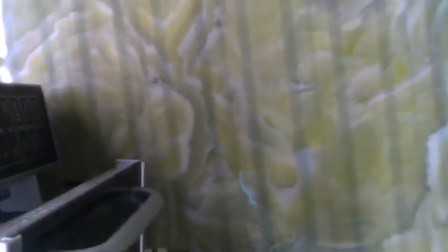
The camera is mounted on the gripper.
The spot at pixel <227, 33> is zero centimetres above the table.
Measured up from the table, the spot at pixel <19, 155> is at ten centimetres.
